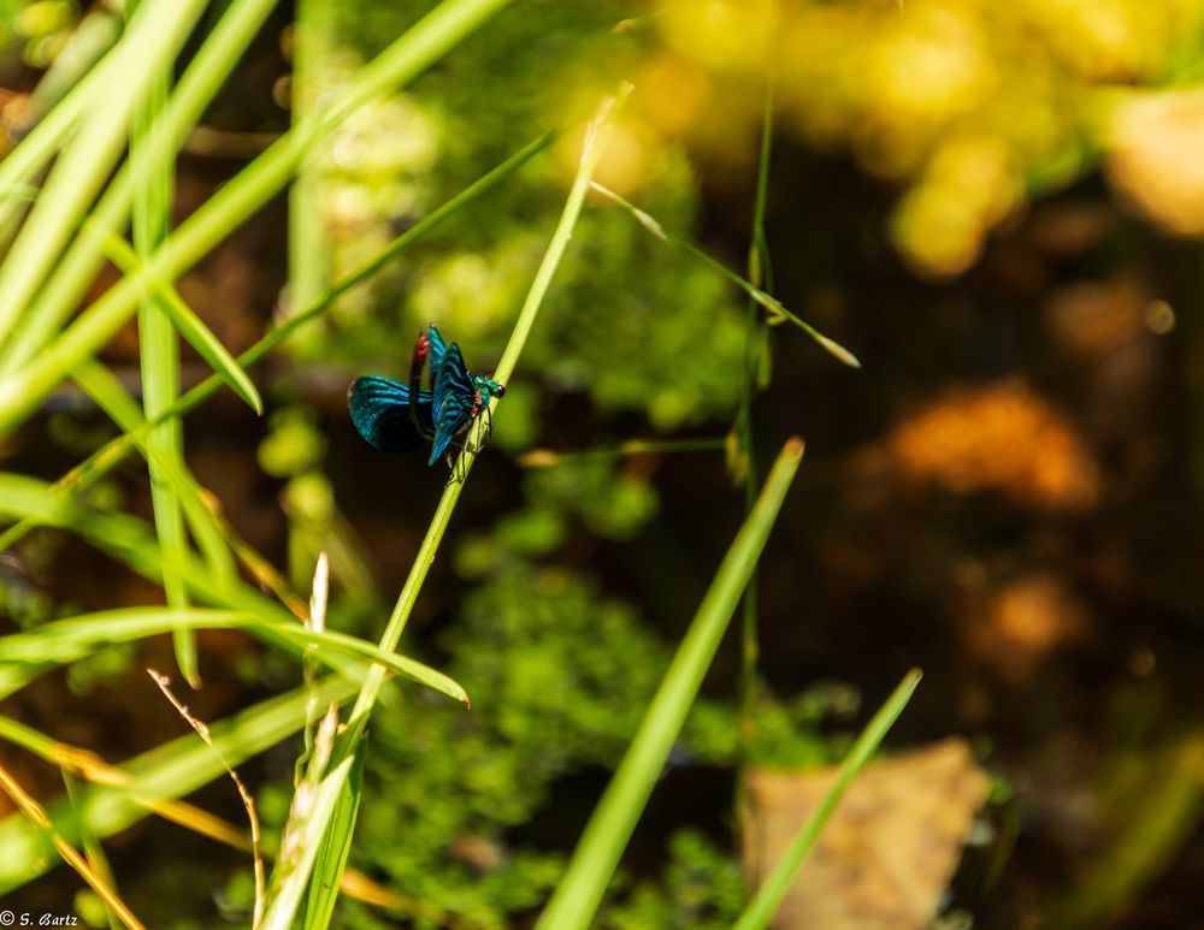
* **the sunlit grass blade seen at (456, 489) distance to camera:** 35.3cm
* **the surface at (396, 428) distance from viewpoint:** 41.8cm
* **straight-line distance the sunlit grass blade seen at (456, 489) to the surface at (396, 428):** 7.0cm
